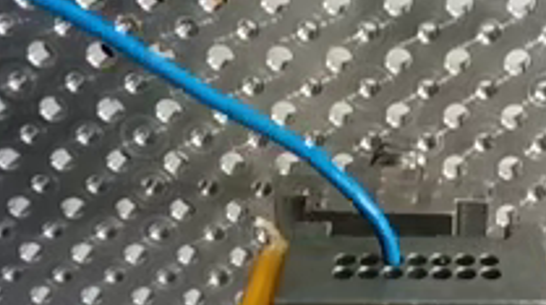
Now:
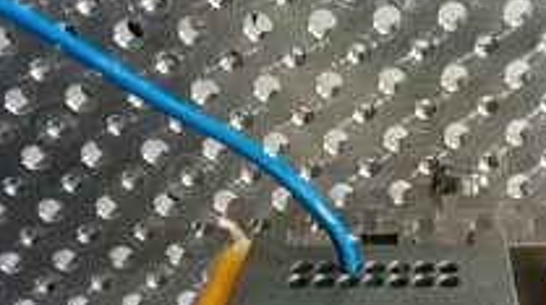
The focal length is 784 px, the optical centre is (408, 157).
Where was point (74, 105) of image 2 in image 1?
[35, 60]
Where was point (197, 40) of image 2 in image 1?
[155, 7]
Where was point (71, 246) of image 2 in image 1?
[26, 194]
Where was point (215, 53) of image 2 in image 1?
[171, 20]
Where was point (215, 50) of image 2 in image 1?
[172, 18]
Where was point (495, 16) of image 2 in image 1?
[438, 5]
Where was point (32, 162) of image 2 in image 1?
out of view
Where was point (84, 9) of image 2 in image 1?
out of view
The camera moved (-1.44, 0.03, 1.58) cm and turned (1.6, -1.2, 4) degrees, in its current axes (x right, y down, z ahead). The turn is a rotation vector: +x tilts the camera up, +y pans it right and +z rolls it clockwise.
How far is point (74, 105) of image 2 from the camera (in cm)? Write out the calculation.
Match in image 1: (35, 60)
Lens distortion: small
Corrected for the turn = (35, 60) rotated by (-1.6, 1.2, -4) degrees = (51, 108)
Disparity in x = 51 - 74 = -23 px
Pixels from centre = 51 - 408 = -357 px
Depth = (focal length * move right - pixels from centre * move ahead) / disparity = (784 * (-1.44) - (-357) * 1.58) / (-23) = (-1128.96 - (-564.06)) / (-23) = -564.9 / (-23) = 24.6 cm
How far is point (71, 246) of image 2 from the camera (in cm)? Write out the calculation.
Match in image 1: (26, 194)
Lens distortion: small
Corrected for the turn = (26, 194) rotated by (-1.6, 1.2, -4) degrees = (50, 241)
Disparity in x = 50 - 71 = -21 px
Pixels from centre = 50 - 408 = -358 px
Depth = (focal length * move right - pixels from centre * move ahead) / disparity = (784 * (-1.44) - (-358) * 1.58) / (-21) = (-1128.96 - (-565.64)) / (-21) = -563.32 / (-21) = 26.8 cm
